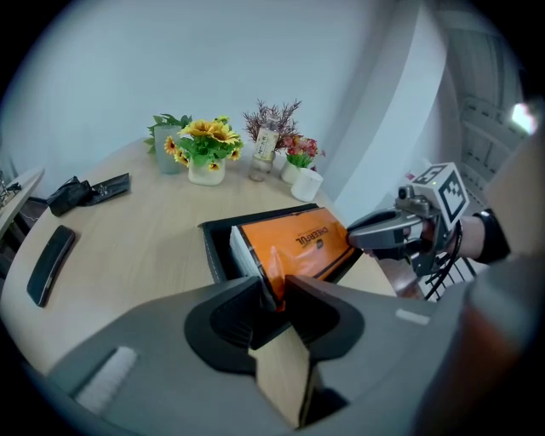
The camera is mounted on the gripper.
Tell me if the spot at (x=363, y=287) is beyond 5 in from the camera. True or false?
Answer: True
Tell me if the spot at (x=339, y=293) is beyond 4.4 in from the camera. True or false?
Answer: False
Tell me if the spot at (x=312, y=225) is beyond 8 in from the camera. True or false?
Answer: False
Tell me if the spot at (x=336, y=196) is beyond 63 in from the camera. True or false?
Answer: False
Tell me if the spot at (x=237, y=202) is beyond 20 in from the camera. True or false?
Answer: False
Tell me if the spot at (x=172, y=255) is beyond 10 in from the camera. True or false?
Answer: False
